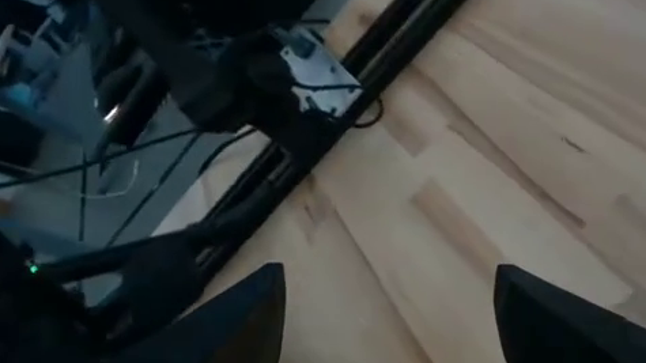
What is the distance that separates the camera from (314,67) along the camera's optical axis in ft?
1.713

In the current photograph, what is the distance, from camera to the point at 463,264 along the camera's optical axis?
1.087ft

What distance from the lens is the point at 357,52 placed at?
1.639ft

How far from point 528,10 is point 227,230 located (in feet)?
1.240

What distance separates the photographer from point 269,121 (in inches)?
17.98

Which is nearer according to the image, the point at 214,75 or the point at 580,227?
the point at 580,227

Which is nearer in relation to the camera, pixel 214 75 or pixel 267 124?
pixel 214 75

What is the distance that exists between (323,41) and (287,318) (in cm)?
34.9

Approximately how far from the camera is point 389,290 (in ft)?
1.199

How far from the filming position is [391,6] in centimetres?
49.5

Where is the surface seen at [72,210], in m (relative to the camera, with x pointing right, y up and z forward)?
(-1.666, -0.194, 3.034)

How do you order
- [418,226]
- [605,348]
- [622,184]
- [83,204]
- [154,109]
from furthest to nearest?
[83,204], [154,109], [418,226], [622,184], [605,348]

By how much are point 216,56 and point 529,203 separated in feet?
0.957

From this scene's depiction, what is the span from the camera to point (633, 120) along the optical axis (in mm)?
291

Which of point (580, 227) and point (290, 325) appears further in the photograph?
point (290, 325)

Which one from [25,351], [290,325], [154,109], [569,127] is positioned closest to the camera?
[25,351]

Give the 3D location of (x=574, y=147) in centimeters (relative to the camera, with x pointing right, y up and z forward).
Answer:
(18.2, 2.5, 31.0)

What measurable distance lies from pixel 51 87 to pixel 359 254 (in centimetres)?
407.4

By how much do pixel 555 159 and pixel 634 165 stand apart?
0.051 meters

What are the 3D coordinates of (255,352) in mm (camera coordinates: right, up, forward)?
(-12, -32, 81)

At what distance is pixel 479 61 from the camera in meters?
0.402

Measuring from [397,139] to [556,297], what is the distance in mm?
355

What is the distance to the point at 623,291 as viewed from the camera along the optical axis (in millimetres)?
253
